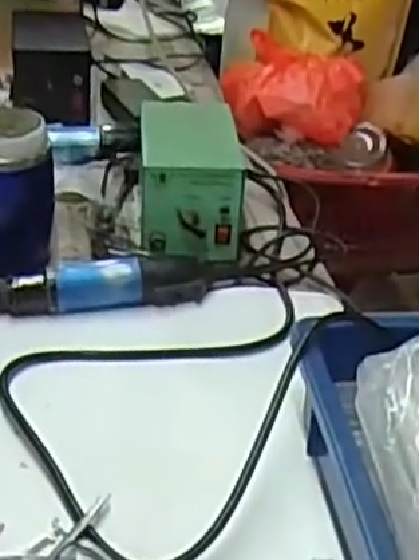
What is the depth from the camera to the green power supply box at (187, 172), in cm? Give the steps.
Opposite edges: (192, 102), (192, 256)
Actual span across the line of sight ~ 14.6 cm
Apparent span = 256 - 102 = 154 px
Focal length ~ 880 px
Depth = focal length * actual span / apparent span = 880 * 14.6 / 154 = 83.4 cm
